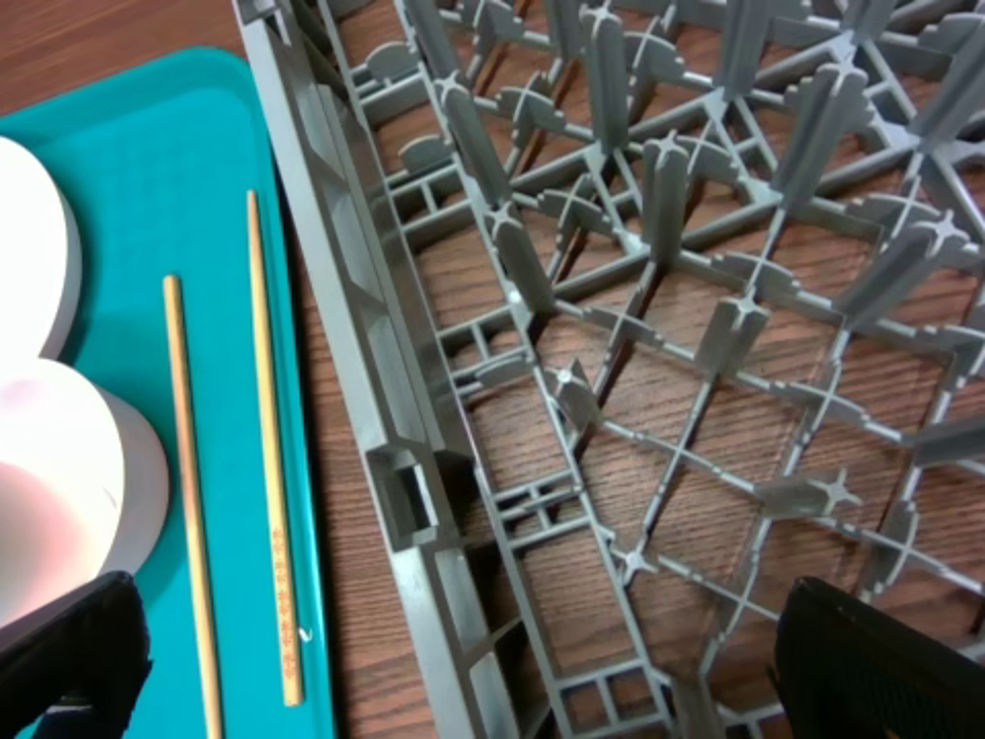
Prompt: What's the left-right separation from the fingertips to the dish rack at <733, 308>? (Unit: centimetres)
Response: 7 cm right

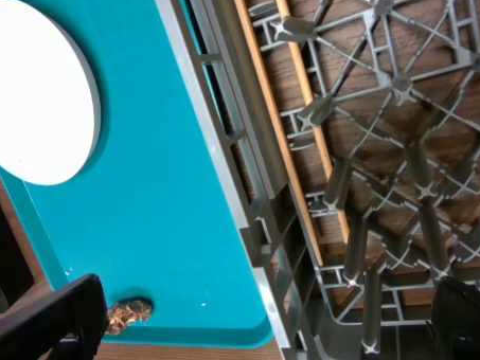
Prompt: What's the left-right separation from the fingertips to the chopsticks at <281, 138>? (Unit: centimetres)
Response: 1 cm right

